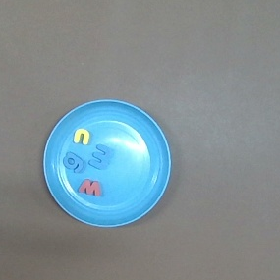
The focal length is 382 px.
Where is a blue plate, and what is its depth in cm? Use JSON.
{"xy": [141, 184], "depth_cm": 61.1}
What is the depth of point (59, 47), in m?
0.598
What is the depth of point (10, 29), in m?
0.597
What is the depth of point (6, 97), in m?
0.607
